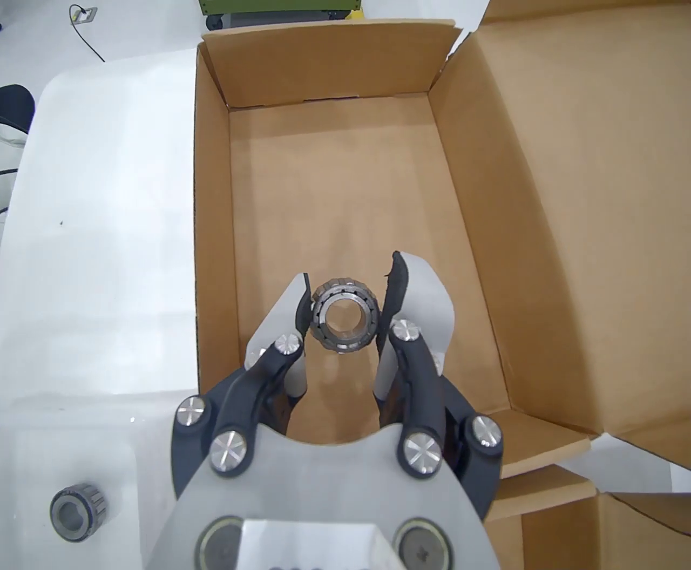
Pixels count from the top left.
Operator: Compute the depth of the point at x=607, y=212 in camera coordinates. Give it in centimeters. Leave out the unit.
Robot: 14.6
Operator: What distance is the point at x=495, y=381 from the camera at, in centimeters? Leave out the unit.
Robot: 19.1
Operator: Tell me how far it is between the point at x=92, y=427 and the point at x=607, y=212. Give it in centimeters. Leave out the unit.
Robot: 38.7
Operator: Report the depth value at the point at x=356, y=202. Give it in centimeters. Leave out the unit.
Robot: 22.2
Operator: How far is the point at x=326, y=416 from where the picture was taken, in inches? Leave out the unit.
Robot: 7.3
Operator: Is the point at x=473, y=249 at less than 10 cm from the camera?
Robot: Nope.
